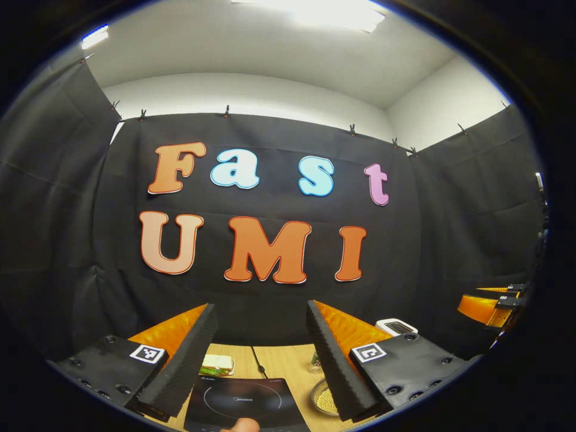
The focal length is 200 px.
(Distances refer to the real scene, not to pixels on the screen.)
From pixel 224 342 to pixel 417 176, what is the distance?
5.150 feet

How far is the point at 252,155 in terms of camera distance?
2.907ft

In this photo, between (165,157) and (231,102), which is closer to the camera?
(165,157)

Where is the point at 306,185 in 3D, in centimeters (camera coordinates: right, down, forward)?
(8.8, -16.0, 88.8)

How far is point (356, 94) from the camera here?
1964 mm

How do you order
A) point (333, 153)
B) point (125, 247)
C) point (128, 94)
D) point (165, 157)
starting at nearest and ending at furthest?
point (125, 247)
point (165, 157)
point (333, 153)
point (128, 94)

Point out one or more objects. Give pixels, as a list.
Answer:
- sandwich (217, 363)
- cable (254, 357)
- black induction cooktop (239, 399)

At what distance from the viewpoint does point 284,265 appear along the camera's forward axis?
79.2cm

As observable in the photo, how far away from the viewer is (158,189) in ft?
2.436

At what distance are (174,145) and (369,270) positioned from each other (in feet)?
4.110

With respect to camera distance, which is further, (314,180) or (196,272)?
(314,180)

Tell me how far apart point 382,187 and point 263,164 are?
0.685 metres

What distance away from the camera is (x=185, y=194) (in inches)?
30.18

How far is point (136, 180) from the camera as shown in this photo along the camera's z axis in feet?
2.392

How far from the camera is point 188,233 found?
0.731 m

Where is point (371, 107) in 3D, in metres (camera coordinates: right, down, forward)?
(1.215, -1.649, 2.039)

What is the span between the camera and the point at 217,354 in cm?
53.9

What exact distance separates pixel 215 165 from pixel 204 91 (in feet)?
4.869
